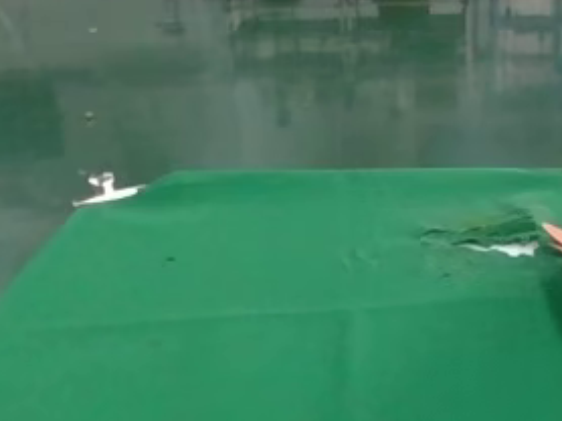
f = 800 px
Q: Work out whether the spot at pixel column 439, row 343 or the spot at pixel column 195, row 243 is the more distant one.
A: The spot at pixel column 195, row 243 lies farther out.
Q: From where this photo was taken, how far away is the spot at pixel column 51, row 69 (meters)? No need to be exact.
A: About 4.1 m from the camera.
Q: Which one is closer up, the spot at pixel column 152, row 71 or the spot at pixel column 180, row 5?
A: It looks like the spot at pixel column 152, row 71 is nearer.
